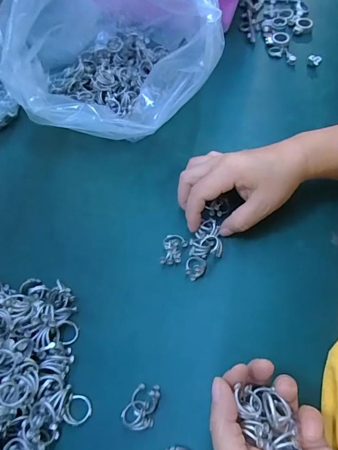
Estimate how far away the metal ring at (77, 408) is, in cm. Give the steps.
Edges: (76, 394), (76, 427)
Real span ~ 2.6 cm
Span in the image = 427 - 394 = 33 px
Focal length ~ 340 px
Depth = focal length * real span / span in the image = 340 * 2.6 / 33 = 26.8 cm
